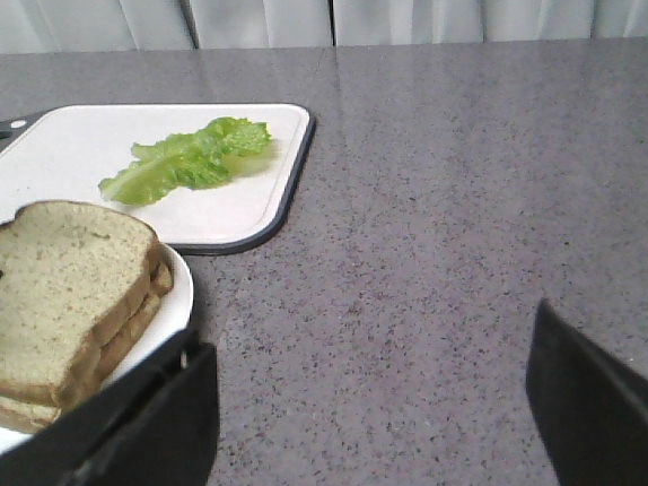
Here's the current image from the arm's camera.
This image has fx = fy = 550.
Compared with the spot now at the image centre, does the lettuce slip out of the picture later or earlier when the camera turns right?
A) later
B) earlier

B

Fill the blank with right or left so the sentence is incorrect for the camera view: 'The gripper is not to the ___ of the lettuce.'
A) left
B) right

B

